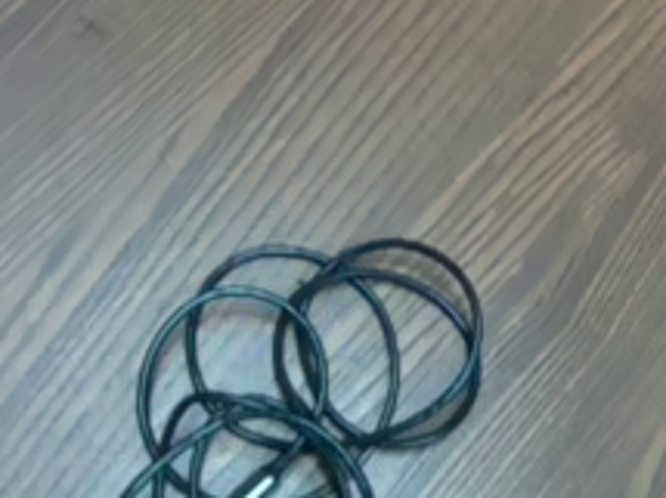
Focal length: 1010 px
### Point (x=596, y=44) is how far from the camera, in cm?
56.8 centimeters

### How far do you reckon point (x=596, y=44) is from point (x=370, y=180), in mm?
158 millimeters

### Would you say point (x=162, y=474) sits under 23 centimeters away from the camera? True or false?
false

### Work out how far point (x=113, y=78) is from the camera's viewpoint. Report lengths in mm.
544 millimeters

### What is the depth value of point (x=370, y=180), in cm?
53.0 centimeters

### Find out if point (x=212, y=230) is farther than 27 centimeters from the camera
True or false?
true

